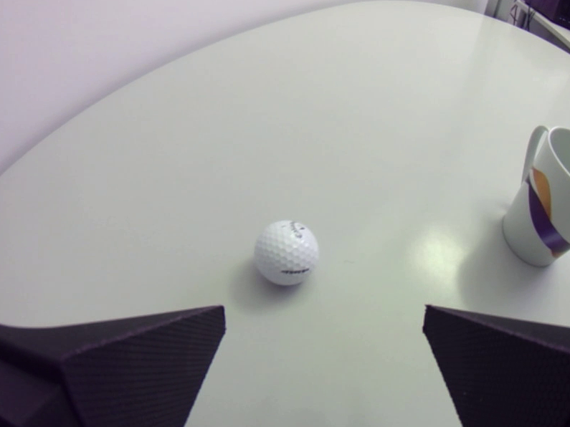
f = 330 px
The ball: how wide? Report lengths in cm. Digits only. 4.2
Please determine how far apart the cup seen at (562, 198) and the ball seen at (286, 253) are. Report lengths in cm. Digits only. 19.2
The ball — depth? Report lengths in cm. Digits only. 19.9
